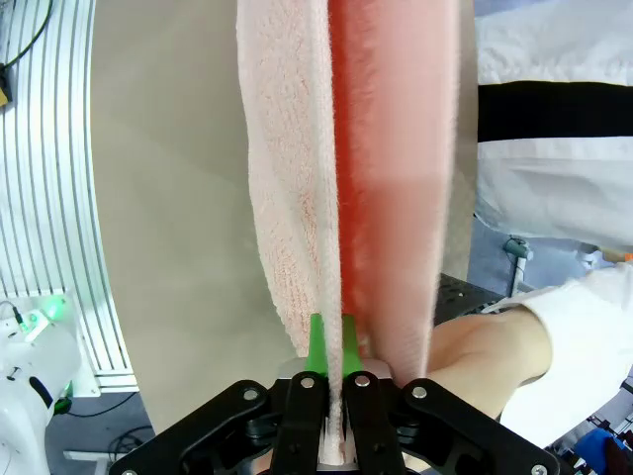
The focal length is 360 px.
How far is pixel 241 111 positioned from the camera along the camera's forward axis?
44.2 cm

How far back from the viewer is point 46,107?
1.517 ft

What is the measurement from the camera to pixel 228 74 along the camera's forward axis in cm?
42.5

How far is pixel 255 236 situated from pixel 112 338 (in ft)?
1.259

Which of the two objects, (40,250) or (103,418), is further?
(103,418)

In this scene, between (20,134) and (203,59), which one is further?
(20,134)

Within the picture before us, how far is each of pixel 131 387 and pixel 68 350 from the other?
159mm

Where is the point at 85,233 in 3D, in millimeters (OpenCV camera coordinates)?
(-409, -18, 540)

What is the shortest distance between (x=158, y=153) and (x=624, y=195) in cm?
59.8

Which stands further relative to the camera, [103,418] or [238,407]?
[103,418]

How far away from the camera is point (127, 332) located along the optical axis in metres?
0.477

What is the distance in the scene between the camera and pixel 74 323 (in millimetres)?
562

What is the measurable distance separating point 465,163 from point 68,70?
2.293ft

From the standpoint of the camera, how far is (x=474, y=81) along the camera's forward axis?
0.518 metres

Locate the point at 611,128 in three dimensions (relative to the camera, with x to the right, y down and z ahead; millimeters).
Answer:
(359, -141, 316)

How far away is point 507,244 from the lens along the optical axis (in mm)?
1732

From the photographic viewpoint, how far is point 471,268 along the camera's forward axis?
1726 mm

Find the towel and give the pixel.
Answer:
[296,178]
